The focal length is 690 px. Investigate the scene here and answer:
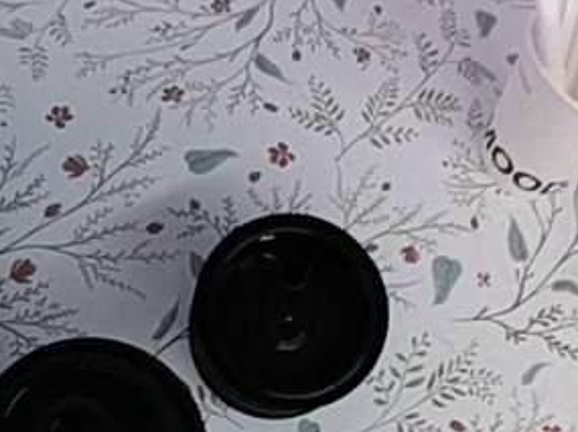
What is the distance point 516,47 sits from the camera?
51.3 centimetres

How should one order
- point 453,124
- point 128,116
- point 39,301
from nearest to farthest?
point 39,301, point 128,116, point 453,124

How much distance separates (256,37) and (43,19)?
0.151m

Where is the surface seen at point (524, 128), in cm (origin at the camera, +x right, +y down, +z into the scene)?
(14.0, -5.2, 39.4)

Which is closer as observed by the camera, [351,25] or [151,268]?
[151,268]

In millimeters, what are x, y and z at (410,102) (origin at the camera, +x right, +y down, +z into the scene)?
(84, -78, 469)

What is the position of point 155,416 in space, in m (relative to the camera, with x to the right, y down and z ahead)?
(-0.046, 0.070, 0.232)

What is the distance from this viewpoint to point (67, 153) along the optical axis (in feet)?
1.341

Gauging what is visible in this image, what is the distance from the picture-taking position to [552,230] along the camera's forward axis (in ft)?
1.447

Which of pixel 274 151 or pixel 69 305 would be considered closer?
pixel 69 305

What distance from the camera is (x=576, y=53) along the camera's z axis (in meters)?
0.344

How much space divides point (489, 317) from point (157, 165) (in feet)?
0.724

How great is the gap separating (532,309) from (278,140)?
190 millimetres

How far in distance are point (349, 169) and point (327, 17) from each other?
13.0 cm

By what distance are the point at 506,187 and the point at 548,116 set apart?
0.283ft

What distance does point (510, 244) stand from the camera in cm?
43.0

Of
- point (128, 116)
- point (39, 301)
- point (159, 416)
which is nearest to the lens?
point (159, 416)

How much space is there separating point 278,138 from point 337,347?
0.545 ft

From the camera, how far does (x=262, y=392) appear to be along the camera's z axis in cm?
29.5

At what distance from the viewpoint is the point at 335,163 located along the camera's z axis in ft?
1.428

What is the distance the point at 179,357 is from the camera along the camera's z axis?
36.1 cm

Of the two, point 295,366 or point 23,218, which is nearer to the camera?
point 295,366

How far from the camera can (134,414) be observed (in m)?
0.231
